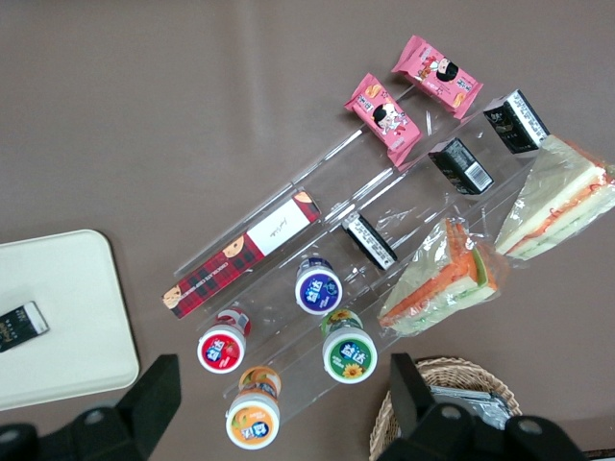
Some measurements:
Question: By how much, and which way, is the sandwich at pixel 558,201 off to the side of the gripper, in centimetres?
Answer: Right by 25.9 centimetres.

Question: By how much, and which way, is the similar wedge at pixel 442,279 off to the side of the gripper, in centimetres?
Answer: Right by 13.9 centimetres.

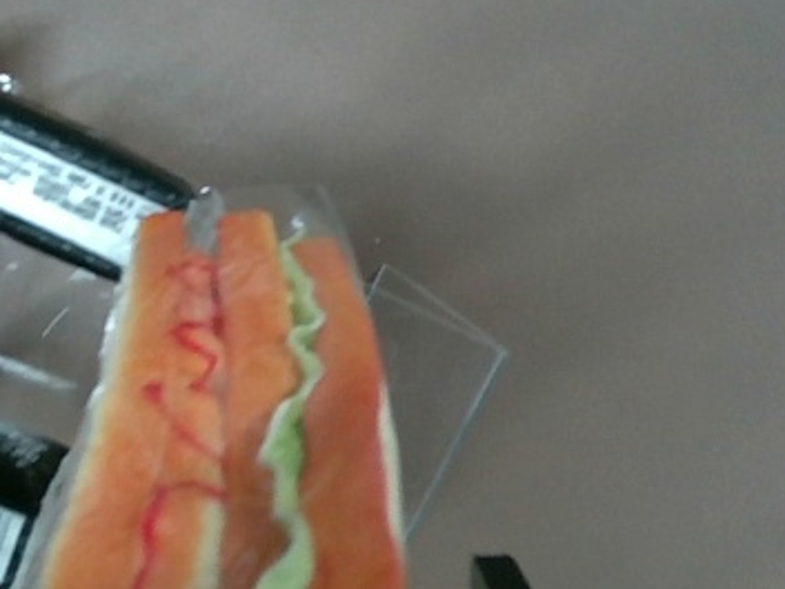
Question: By how much, and which way, is the black-and-white box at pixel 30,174 off to the side of the gripper, in centimetres?
Answer: Left by 5.2 centimetres.

